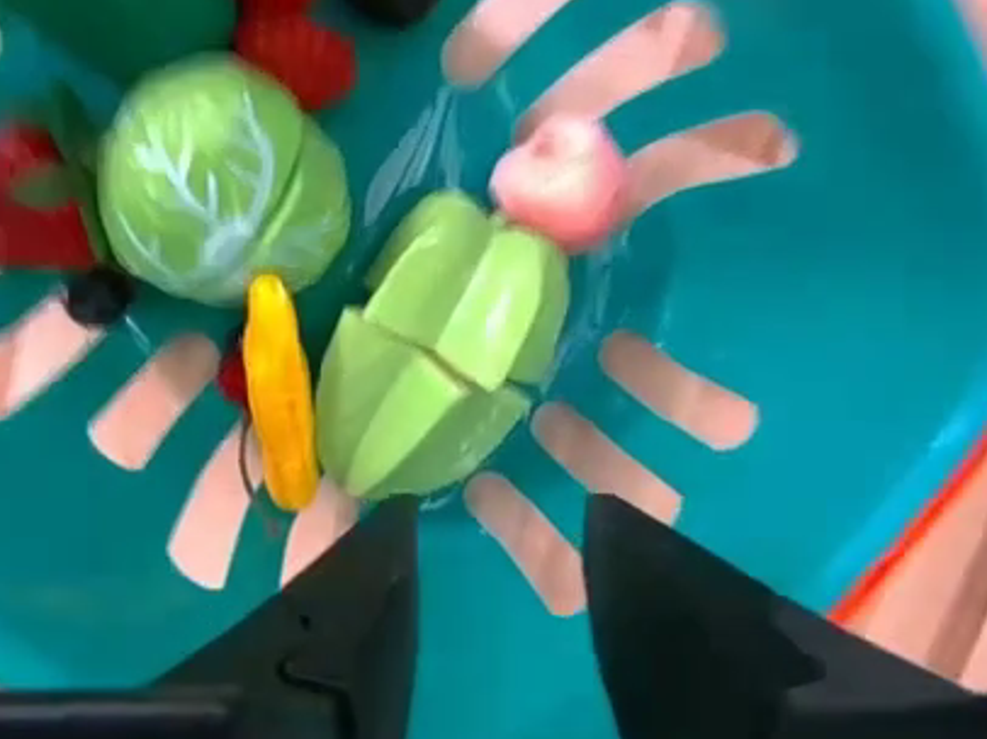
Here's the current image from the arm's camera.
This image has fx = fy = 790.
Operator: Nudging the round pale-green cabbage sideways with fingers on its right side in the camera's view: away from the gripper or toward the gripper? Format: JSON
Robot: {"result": "away from the gripper"}
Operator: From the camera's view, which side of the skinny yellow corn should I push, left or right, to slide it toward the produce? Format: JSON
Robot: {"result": "left"}
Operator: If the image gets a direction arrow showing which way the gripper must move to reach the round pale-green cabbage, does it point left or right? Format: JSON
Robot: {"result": "left"}
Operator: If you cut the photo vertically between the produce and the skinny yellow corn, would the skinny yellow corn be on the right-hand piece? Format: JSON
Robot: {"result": "no"}
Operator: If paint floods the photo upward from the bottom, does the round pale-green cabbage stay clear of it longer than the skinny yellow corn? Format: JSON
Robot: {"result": "yes"}
